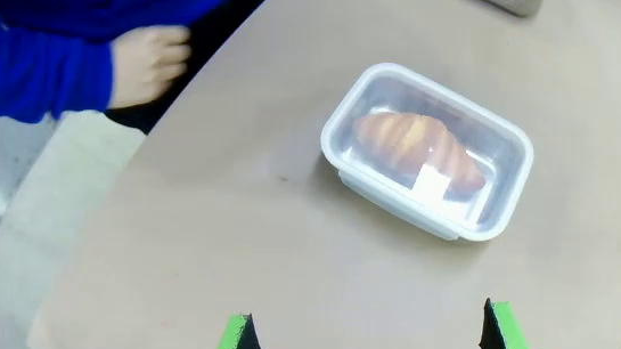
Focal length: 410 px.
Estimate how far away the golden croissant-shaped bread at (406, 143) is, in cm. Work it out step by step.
Physical span ≈ 13.2 cm
Edges: (354, 127), (476, 165)
Span in the image = √((476 − 354)² + (165 − 127)²) = 128 px
Depth = focal length × physical span / span in the image = 410 × 13.2 / 128 = 42.3 cm
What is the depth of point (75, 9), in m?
0.353
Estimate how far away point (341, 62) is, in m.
0.483
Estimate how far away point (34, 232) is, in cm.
126.9
